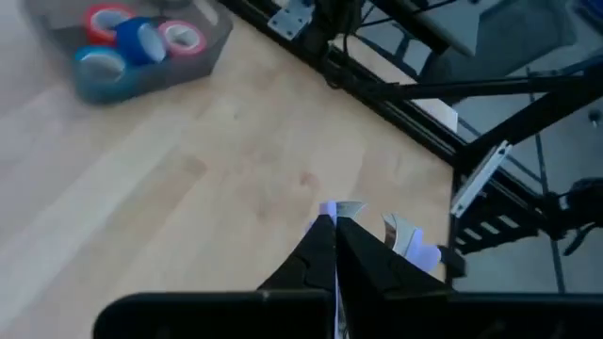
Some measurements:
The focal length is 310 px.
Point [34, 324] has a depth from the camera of 9.6 in.
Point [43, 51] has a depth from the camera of 13.8 in.
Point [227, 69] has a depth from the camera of 18.1 in.
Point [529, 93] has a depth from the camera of 19.6 in.
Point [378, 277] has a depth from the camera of 2.5 in.
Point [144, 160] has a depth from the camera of 13.5 in.
